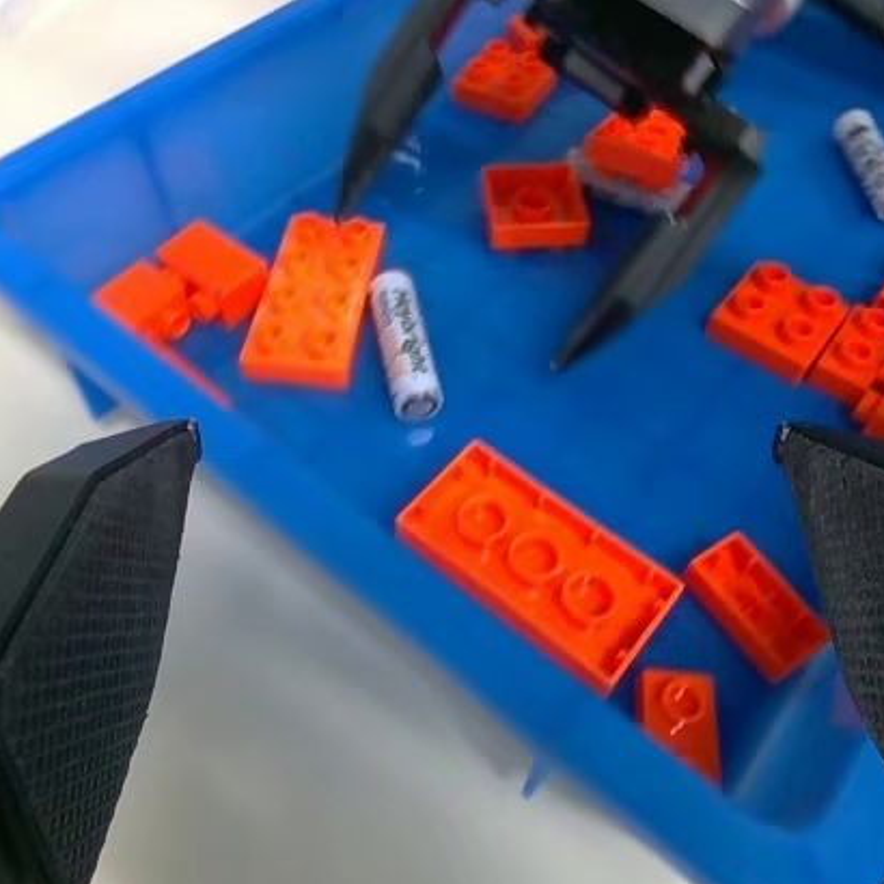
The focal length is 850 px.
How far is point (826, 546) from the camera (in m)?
0.091
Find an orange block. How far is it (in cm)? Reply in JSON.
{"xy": [553, 572], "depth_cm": 18.6}
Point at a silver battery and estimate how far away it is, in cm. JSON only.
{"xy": [419, 397], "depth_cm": 22.1}
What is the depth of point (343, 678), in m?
0.190
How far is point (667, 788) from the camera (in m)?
0.123
